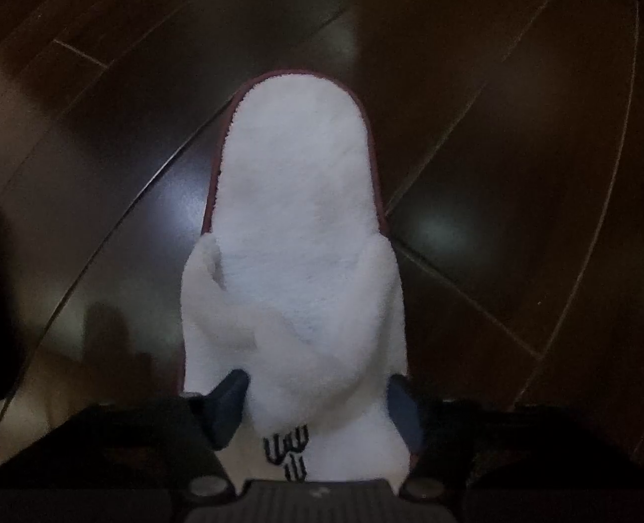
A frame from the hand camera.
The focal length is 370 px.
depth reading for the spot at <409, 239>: 24 cm
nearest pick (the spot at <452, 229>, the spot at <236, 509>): The spot at <236, 509>
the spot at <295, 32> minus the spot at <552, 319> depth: 6 cm
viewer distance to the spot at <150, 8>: 30 cm
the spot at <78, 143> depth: 25 cm
